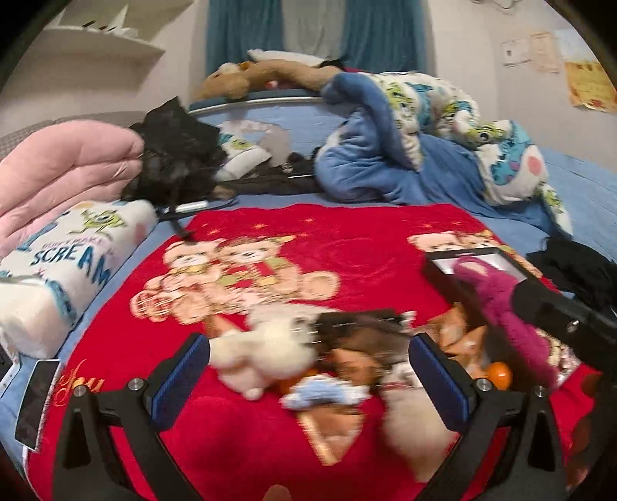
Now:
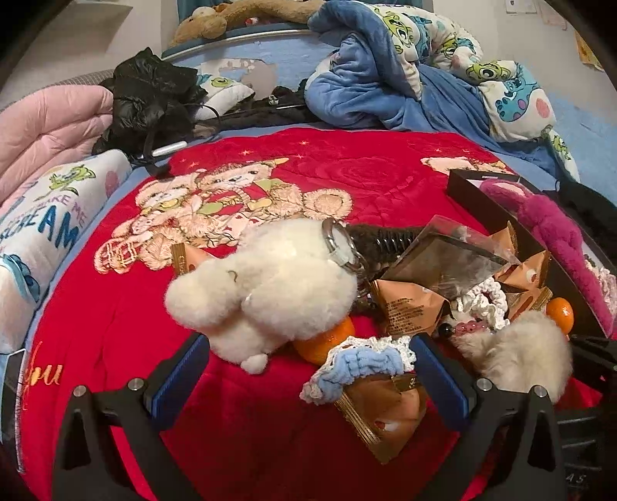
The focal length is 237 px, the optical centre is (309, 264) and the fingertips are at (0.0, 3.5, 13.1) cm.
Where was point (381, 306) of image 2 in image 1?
[336, 365]
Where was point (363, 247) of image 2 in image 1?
[326, 329]
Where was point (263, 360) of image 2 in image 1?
[259, 392]
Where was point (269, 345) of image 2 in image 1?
[263, 382]
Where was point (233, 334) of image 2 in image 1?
[241, 375]
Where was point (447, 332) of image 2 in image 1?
[377, 387]
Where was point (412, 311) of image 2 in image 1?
[352, 370]
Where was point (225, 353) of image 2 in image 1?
[233, 386]
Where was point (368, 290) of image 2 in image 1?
[329, 355]
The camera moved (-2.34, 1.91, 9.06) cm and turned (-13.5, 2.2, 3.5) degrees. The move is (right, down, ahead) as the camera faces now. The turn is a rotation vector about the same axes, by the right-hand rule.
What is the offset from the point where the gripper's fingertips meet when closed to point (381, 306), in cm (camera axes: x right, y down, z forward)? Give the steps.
Same point in image 1: (336, 365)
Lens distortion: small
Without the rotation = (336, 365) rotated by (13.5, -2.2, -3.5) degrees = (329, 302)
Parallax in x = 329 - 381 = -52 px
Pixels from centre = 329 - 309 = 20 px
Depth = (focal length * move right - pixels from centre * move ahead) / parallax = (237 * (-2.34) - 20 * 9.06) / (-52) = (-554.58 - 181.2) / (-52) = -735.78 / (-52) = 14.1 cm
Right of the camera: about 4.6 cm
Down from the camera: about 2.7 cm
From the fingertips = (right, down, depth) - fingertips = (4.6, 2.7, 14.1) - (0.0, 3.5, 13.1) = (4.6, -0.8, 1.0) cm
Between the fingers? maybe
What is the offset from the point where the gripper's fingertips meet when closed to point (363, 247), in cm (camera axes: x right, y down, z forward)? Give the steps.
Same point in image 1: (326, 329)
Lens distortion: small
Without the rotation = (326, 329) rotated by (13.5, -2.2, -3.5) degrees = (319, 271)
Parallax in x = 319 - 363 = -44 px
Pixels from centre = 319 - 309 = 10 px
Depth = (focal length * move right - pixels from centre * move ahead) / parallax = (237 * (-2.34) - 10 * 9.06) / (-44) = (-554.58 - 90.6) / (-44) = -645.18 / (-44) = 14.7 cm
Right of the camera: about 3.5 cm
Down from the camera: about -1.1 cm
From the fingertips = (right, down, depth) - fingertips = (3.5, -1.1, 14.7) - (0.0, 3.5, 13.1) = (3.5, -4.6, 1.6) cm
Between the fingers? no
